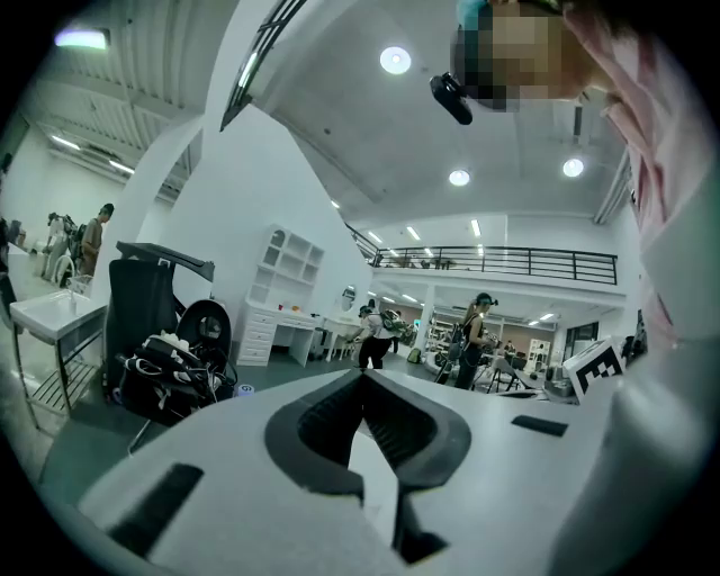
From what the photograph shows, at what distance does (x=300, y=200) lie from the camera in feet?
8.352

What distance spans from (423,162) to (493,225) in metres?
3.000

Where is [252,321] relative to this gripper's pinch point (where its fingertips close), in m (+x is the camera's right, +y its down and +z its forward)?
(-1.264, 0.359, 1.674)

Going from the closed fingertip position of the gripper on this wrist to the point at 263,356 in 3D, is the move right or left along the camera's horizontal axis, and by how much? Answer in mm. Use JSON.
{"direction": "left", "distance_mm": 1217}

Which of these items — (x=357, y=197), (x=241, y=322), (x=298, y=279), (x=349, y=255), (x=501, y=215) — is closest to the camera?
(x=241, y=322)

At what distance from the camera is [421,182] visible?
4761mm

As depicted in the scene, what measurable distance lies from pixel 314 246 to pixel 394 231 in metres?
4.522

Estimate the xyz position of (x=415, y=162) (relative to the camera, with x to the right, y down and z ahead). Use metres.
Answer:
(1.685, -3.702, 4.255)

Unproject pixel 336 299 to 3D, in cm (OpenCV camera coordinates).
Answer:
(-44.4, 27.0, 334.6)

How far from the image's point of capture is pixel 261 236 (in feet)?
7.163

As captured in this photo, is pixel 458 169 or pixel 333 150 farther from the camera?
pixel 333 150

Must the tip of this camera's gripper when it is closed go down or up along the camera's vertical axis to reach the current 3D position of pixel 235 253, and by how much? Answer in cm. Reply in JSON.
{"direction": "up", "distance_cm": 49.3}

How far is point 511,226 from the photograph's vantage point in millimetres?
4064

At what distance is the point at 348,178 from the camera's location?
17.675ft

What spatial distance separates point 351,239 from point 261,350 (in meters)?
2.655

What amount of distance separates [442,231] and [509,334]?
13.025 feet

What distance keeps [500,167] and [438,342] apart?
522.4 centimetres

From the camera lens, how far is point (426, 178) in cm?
455.6

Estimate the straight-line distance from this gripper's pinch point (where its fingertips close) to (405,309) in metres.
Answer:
5.714

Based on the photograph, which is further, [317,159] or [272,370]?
[317,159]

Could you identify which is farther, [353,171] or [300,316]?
[353,171]

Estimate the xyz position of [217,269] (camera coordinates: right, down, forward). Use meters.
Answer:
(-1.830, -0.219, 1.813)

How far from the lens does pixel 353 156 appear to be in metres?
4.748

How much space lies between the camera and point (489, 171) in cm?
347.8

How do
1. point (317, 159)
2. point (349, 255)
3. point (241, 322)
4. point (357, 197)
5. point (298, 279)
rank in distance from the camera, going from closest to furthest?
point (241, 322) → point (298, 279) → point (349, 255) → point (317, 159) → point (357, 197)

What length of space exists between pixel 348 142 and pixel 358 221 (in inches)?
119.16

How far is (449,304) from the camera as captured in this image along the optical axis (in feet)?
16.902
